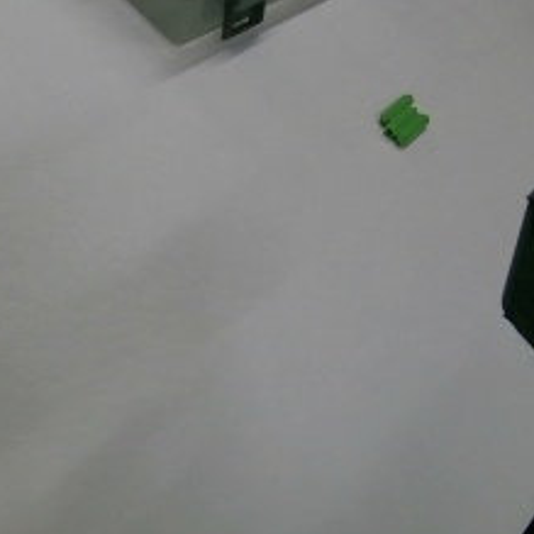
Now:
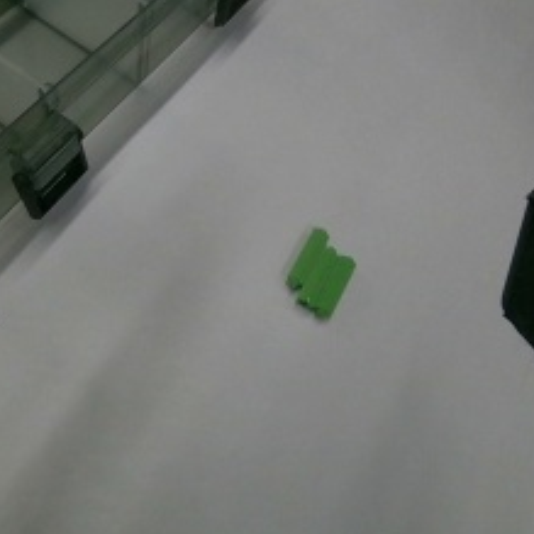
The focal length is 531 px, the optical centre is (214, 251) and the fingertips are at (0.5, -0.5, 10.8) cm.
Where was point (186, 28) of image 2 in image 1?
out of view
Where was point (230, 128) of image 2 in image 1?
[357, 29]
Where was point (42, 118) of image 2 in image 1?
out of view
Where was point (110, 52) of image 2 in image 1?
out of view
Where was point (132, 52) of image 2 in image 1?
out of view
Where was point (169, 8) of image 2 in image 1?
out of view
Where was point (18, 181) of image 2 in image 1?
[228, 0]
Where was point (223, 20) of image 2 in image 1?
out of view
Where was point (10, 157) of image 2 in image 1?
out of view
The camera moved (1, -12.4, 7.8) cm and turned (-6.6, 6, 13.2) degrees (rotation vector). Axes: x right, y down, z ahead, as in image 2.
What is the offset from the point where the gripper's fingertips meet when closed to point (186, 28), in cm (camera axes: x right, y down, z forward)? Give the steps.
Same point in image 1: out of view, so can't triangulate
Estimated depth ≈ 21.5 cm
Right of the camera = (x - centre x) · depth / focal length = (186 - 214) · 21.5 / 531 = -1.1 cm
Down from the camera = (y - centre y) · depth / focal length = (28 - 251) · 21.5 / 531 = -9.0 cm
From the fingertips = (right, down, depth) - fingertips = (-1.1, -9.0, 21.5) - (0.5, -0.5, 10.8) = (-1.6, -8.5, 10.7) cm
Between the fingers? no
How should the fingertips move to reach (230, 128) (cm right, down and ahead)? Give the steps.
Same point in image 1: (357, 29)
Lens distortion: small
Without the rotation = (357, 29) rotated by (6.6, -6, -13.2) degrees = (243, -64)
Parallax in y = -64 - 128 = -192 px
Pixels from centre = -64 - 251 = -315 px
Depth = (focal length · move down - pixels from centre · move ahead) / parallax = (531 · (-12.4) - (-315) · 7.8) / (-192) = (-6584.4 - (-2457)) / (-192) = -4127.4 / (-192) = 21.5 cm
Right of the camera = (x - centre x) · depth / focal length = (230 - 214) · 21.5 / 531 = 0.6 cm
Down from the camera = (y - centre y) · depth / focal length = (128 - 251) · 21.5 / 531 = -5.0 cm
From the fingertips = (right, down, depth) - fingertips = (0.6, -5.0, 21.5) - (0.5, -0.5, 10.8) = (0.1, -4.5, 10.7) cm
Between the fingers? no
